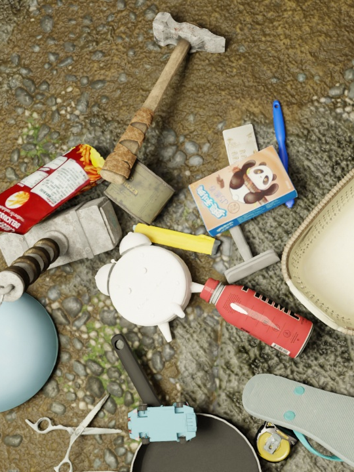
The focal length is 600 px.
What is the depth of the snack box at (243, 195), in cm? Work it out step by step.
Edge pixels: (198, 212), (286, 170)
Real size across the view ≈ 15.3 cm
Apparent size = √((286 − 198)² + (212 − 170)²) = 98 px
Depth = focal length × real size / apparent size = 600 × 15.3 / 98 = 93.7 cm
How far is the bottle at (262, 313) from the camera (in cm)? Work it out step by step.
Edge pixels: (203, 287), (307, 342)
Real size across the view ≈ 18.1 cm
Apparent size = √((307 − 203)² + (342 − 287)²) = 118 px
Depth = focal length × real size / apparent size = 600 × 18.1 / 118 = 92.0 cm
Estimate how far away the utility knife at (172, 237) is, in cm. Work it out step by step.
Edge pixels: (133, 230), (219, 247)
Real size across the view ≈ 14.3 cm
Apparent size = √((219 − 133)² + (247 − 230)²) = 88 px
Depth = focal length × real size / apparent size = 600 × 14.3 / 88 = 97.5 cm
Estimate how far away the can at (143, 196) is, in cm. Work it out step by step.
Edge pixels: (109, 184), (154, 219)
Real size across the view ≈ 9.1 cm
Apparent size = √((154 − 109)² + (219 − 184)²) = 57 px
Depth = focal length × real size / apparent size = 600 × 9.1 / 57 = 95.8 cm
